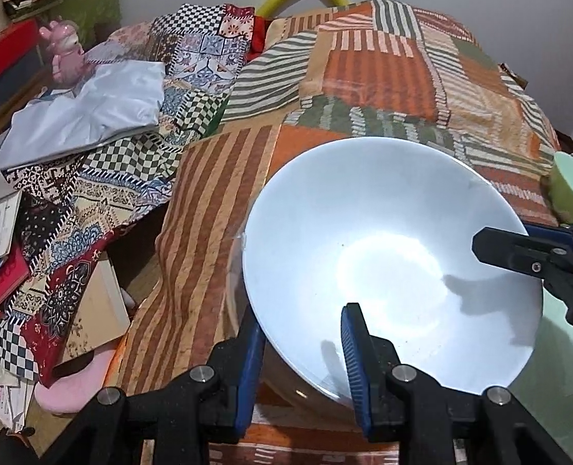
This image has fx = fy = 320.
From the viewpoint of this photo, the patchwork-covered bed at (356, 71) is 43.2 centimetres away.
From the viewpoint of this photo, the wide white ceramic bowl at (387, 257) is 17.5 centimetres away.
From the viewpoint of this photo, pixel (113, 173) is 50.0 centimetres away.
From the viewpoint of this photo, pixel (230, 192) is 25.8 centimetres away.
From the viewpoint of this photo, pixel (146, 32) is 79.4 centimetres away.
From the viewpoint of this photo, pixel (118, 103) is 54.0 centimetres away.
